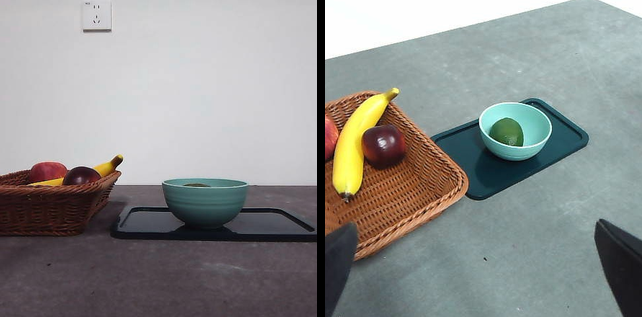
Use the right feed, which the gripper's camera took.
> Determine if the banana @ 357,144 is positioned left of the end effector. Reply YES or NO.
YES.
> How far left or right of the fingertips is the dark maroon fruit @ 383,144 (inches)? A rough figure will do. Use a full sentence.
In the left-right direction, the dark maroon fruit @ 383,144 is displaced from the claw by 5 inches to the left.
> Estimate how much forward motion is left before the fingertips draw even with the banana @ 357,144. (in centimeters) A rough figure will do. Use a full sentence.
Looking down the gripper's axis, the fingertips are behind the banana @ 357,144 by 37 centimeters.
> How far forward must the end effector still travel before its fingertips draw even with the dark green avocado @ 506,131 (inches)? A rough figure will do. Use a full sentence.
Looking down the gripper's axis, the fingertips are behind the dark green avocado @ 506,131 by 16 inches.
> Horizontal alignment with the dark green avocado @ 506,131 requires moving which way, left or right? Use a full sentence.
To grasp the dark green avocado @ 506,131, the jaws have to slide right.
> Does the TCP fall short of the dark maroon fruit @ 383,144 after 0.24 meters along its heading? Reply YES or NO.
YES.
